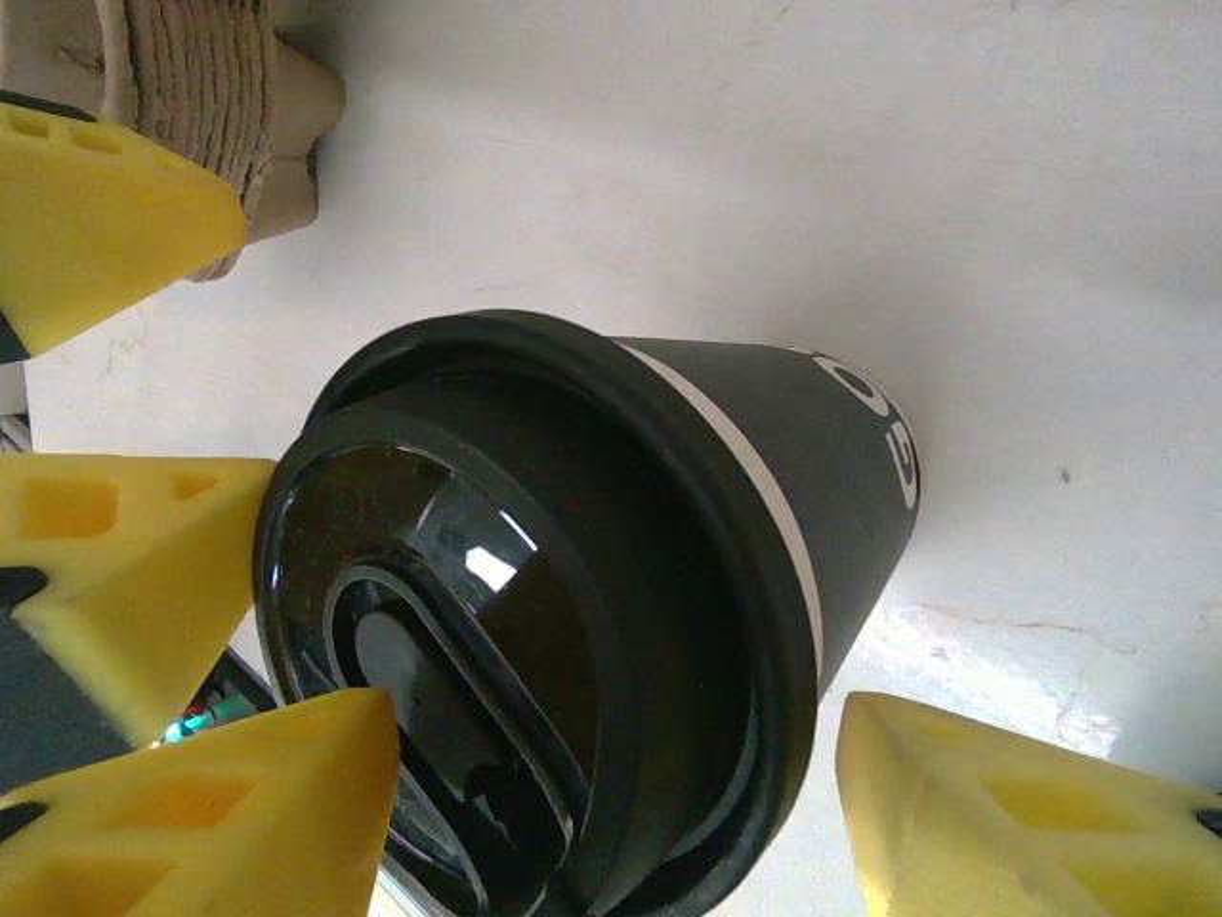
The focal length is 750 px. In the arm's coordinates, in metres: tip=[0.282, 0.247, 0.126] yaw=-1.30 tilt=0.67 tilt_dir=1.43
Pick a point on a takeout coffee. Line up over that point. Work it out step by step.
Takeout coffee: pixel (573, 612)
Where the gripper would land: (618, 727)
Offset right in the picture ≈ 0.004 m
Offset up in the picture ≈ 0.022 m
Picture right, in the arm's axes = (cos(yaw), sin(yaw)) = (cos(-1.30), sin(-1.30)) = (0.267, -0.964)
Picture up, in the arm's axes = (-sin(yaw), cos(yaw)) = (0.964, 0.267)
Move = offset right × picture right + offset up × picture up = 0.004 × (0.267, -0.964) + 0.022 × (0.964, 0.267) = (0.022, 0.002) m
Goal = tip + move = (0.282, 0.247) + (0.022, 0.002) = (0.304, 0.249) m
Length of the move = √(0.022² + 0.002²) = 0.022 m
Lined up before the move (within 0.02 m)? 0.022 ≥ 0.02, so no
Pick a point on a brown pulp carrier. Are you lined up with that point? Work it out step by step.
Brown pulp carrier: pixel (210, 96)
Where the gripper would land: (618, 727)
Offset right in the picture ≈ -0.186 m
Offset up in the picture ≈ 0.110 m
Picture right, in the arm's axes = (cos(yaw), sin(yaw)) = (cos(-1.30), sin(-1.30)) = (0.267, -0.964)
Picture up, in the arm's axes = (-sin(yaw), cos(yaw)) = (0.964, 0.267)
Move = offset right × picture right + offset up × picture up = -0.186 × (0.267, -0.964) + 0.110 × (0.964, 0.267) = (0.056, 0.209) m
Goal = tip + move = (0.282, 0.247) + (0.056, 0.209) = (0.338, 0.456) m
Length of the move = √(0.056² + 0.209²) = 0.216 m
Lined up (within 0.02 m)? 0.216 ≥ 0.02, so no
